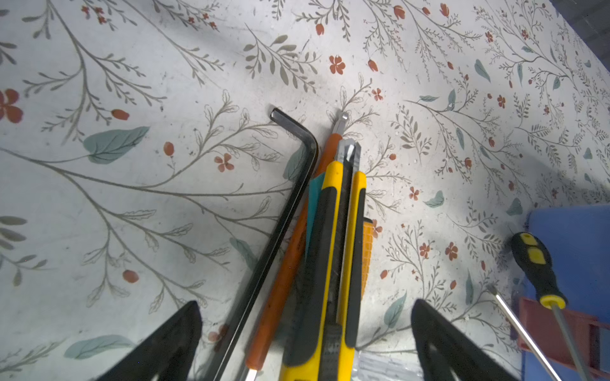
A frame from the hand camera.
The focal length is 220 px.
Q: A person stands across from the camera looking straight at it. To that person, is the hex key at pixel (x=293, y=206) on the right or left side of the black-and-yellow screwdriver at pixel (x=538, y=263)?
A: right
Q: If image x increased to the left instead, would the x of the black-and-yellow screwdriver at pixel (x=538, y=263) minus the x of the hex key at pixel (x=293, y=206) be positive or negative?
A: negative
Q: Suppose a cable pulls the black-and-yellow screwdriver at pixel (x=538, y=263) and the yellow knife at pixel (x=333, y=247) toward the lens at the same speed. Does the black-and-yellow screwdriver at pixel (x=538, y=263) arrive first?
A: no
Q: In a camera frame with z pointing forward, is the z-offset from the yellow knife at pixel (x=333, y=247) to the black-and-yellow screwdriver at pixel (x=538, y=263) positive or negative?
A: positive
